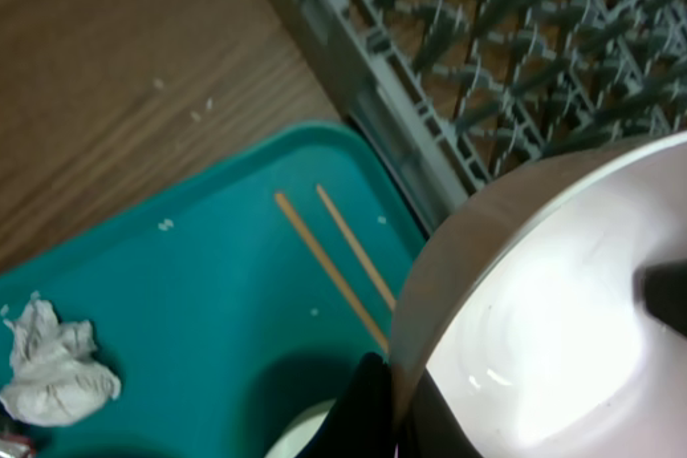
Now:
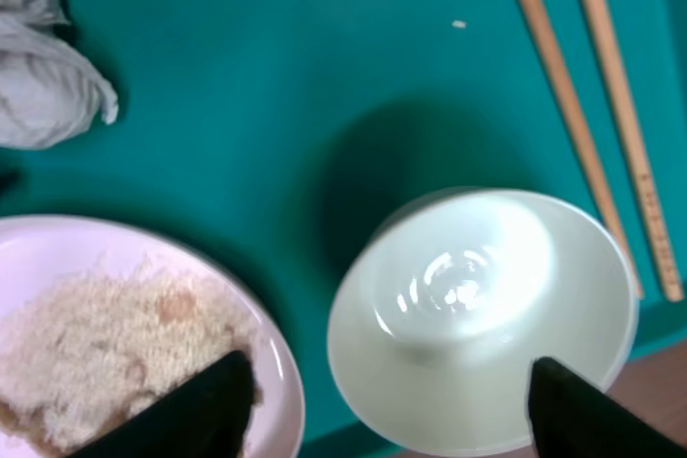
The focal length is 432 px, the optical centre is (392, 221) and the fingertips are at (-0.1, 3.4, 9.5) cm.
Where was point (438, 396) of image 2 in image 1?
out of view
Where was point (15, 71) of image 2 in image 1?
[69, 384]
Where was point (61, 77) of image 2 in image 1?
[93, 383]
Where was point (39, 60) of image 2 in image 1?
[82, 377]
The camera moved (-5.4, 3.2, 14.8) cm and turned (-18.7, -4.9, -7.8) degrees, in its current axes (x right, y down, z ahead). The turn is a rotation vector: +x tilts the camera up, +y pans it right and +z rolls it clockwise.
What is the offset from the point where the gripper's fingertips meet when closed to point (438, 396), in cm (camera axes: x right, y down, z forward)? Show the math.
In image 1: out of view, so can't triangulate
Estimated depth ≈ 19.3 cm
Right of the camera = (x - centre x) · depth / focal length = (438 - 392) · 19.3 / 432 = 2.1 cm
Down from the camera = (y - centre y) · depth / focal length = (396 - 221) · 19.3 / 432 = 7.8 cm
From the fingertips = (right, down, depth) - fingertips = (2.1, 7.8, 19.3) - (-0.1, 3.4, 9.5) = (2.2, 4.4, 9.8) cm
Between the fingers? no
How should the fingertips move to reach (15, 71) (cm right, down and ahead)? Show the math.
In image 1: (69, 384)
Lens distortion: small
With the camera's turn undone = (69, 384) rotated by (18.7, 4.9, 7.8) degrees = (129, 194)
Disparity in y = 194 - 71 = 123 px
Pixels from centre = 194 - 221 = -27 px
Depth = (focal length · move down - pixels from centre · move ahead) / disparity = (432 · 3.2 - (-27) · 14.8) / 123 = (1382.4 - (-399.6)) / 123 = 1782 / 123 = 14.5 cm
Right of the camera ≈ -12.8 cm
Down from the camera ≈ -5.1 cm
From the fingertips = (right, down, depth) - fingertips = (-12.8, -5.1, 14.5) - (-0.1, 3.4, 9.5) = (-12.7, -8.5, 5.0) cm
Between the fingers? no
